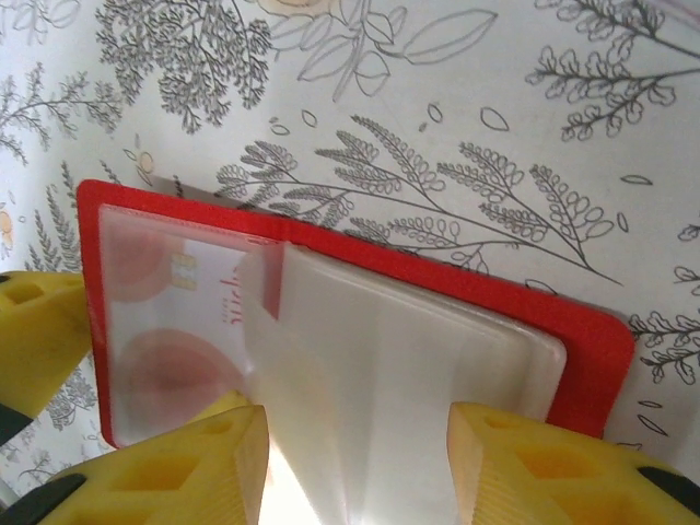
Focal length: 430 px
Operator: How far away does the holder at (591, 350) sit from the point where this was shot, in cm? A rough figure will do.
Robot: 9 centimetres.
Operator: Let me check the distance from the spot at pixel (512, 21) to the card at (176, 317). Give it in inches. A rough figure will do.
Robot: 5 inches.
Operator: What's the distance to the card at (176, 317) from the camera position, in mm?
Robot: 135 millimetres.
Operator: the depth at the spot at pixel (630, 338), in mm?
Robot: 82 millimetres.
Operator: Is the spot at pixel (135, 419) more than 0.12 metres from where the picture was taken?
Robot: Yes.
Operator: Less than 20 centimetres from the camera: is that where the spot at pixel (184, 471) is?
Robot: Yes.
